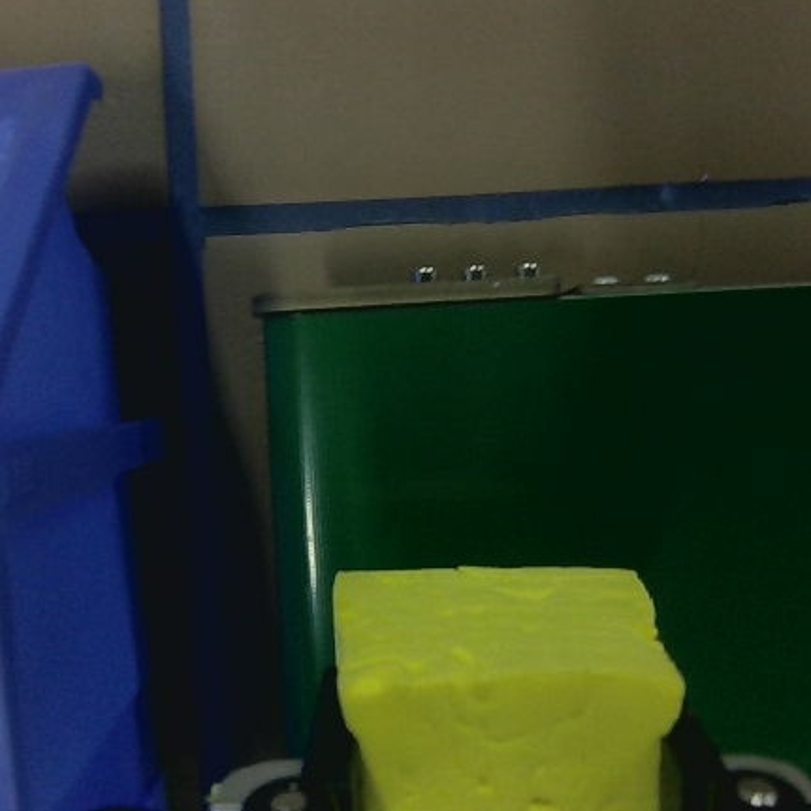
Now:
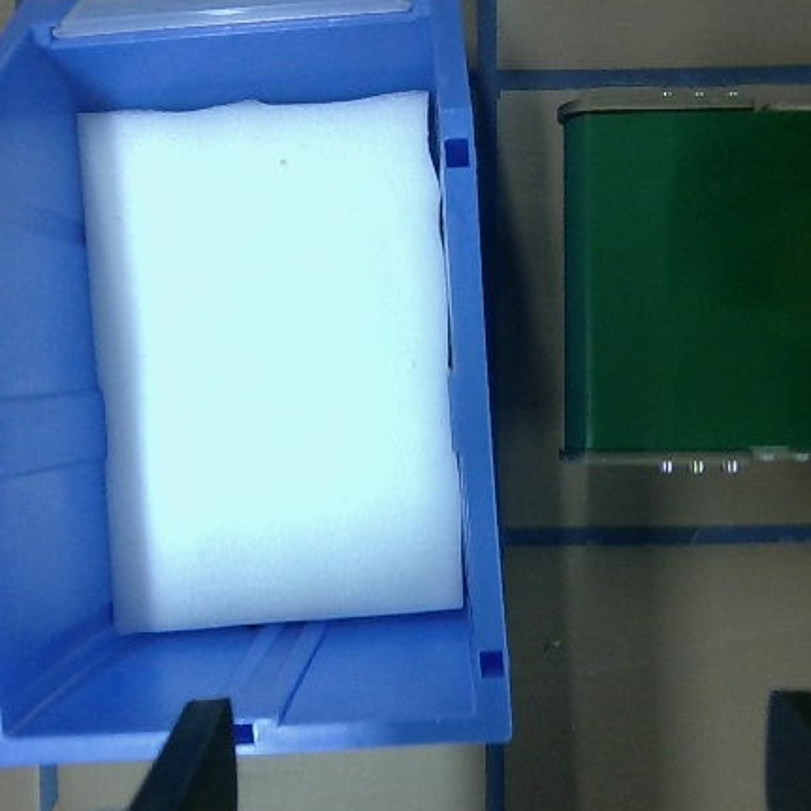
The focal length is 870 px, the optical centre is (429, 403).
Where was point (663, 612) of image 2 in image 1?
out of view
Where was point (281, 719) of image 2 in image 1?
out of view
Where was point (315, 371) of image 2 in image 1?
out of view
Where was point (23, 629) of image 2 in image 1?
out of view
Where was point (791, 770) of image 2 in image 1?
on the gripper
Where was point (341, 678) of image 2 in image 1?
out of view
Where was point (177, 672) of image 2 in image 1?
out of view
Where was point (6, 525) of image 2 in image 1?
out of view
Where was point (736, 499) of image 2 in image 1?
out of view
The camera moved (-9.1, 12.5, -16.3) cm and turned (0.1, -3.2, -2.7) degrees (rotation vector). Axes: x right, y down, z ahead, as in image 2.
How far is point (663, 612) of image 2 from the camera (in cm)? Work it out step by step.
Match in image 1: out of view, so can't triangulate
Depth ~ 39.4 cm
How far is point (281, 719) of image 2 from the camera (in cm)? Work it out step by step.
Match in image 1: out of view, so can't triangulate
Depth ~ 27.5 cm
